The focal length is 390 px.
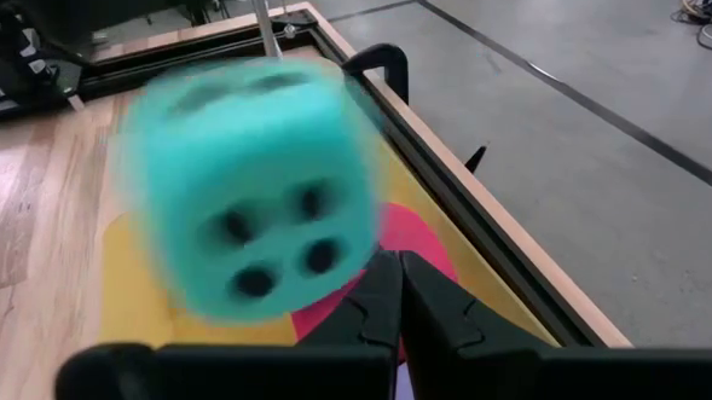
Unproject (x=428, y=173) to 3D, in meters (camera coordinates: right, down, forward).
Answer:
(0.060, -0.022, 0.323)

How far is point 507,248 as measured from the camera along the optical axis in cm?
26.3

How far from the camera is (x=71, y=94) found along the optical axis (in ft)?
1.566

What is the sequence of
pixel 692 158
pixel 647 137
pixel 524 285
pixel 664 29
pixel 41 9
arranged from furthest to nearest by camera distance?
pixel 664 29 > pixel 647 137 > pixel 692 158 > pixel 524 285 > pixel 41 9

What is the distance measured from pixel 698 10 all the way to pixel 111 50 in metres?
3.107

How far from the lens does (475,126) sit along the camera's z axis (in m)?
1.790

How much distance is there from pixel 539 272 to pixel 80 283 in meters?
0.328

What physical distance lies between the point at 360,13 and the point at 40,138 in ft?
9.086

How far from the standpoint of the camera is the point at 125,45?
1.991 feet

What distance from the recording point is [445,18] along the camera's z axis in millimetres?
2671

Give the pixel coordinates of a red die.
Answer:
(411, 242)

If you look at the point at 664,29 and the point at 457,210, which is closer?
the point at 457,210

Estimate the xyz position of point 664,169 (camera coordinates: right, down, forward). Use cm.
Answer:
(119.1, -11.7, 148.5)

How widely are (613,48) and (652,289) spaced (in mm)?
1629

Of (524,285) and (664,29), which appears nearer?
(524,285)

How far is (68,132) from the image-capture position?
455 millimetres

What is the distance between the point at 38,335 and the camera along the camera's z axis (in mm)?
269

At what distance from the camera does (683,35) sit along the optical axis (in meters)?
2.215
